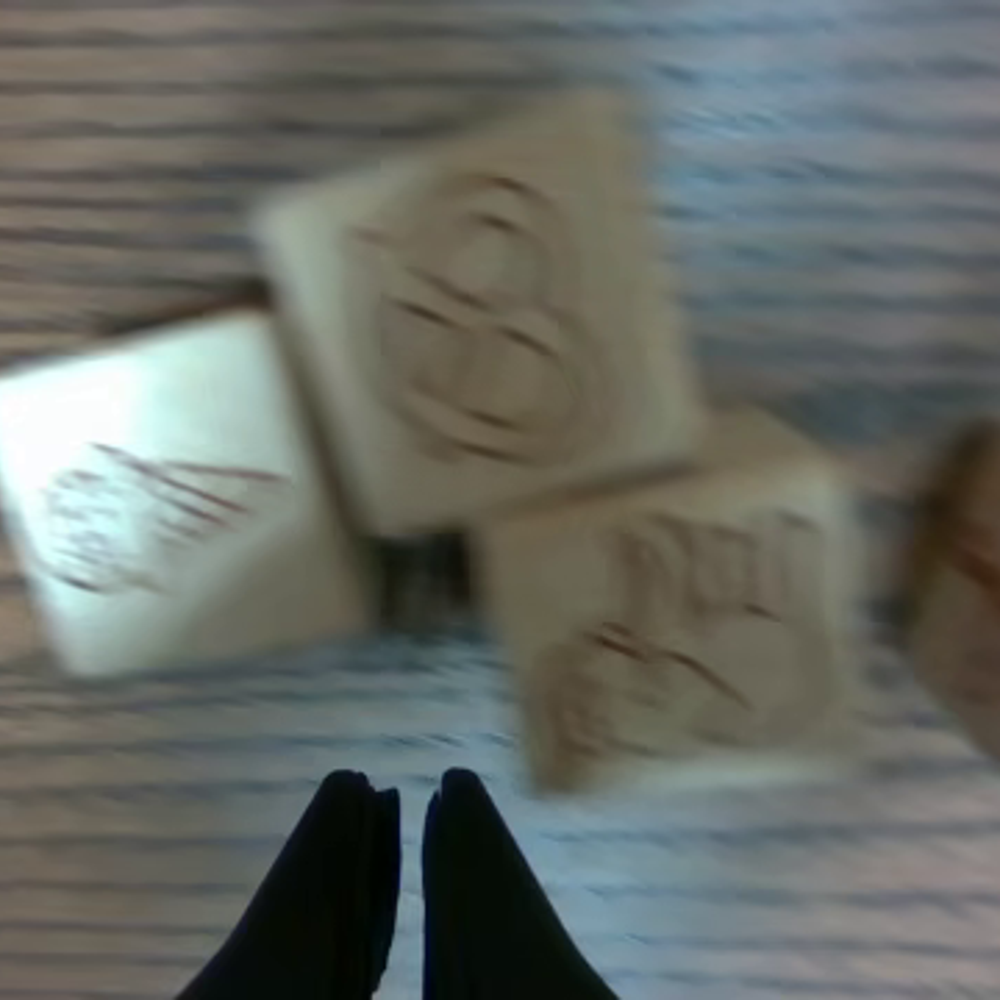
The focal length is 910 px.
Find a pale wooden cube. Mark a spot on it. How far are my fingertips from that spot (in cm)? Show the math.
Where the fingertips would meet: pixel (374, 821), depth ≈ 9.5 cm
Pale wooden cube: pixel (465, 259), depth ≈ 7.2 cm
Forward = object depth − fingertip depth = 7.2 − 9.5 = -2.3 cm
Right of the fingertips ≈ 0.7 cm
Down from the fingertips ≈ -5.3 cm
Total distance = √(forward² + right² + down²) = √((-2.3)² + 0.7² + (-5.3)²) = 5.8 cm
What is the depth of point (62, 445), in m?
0.084
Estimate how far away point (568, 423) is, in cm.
7.5
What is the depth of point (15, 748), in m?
0.129
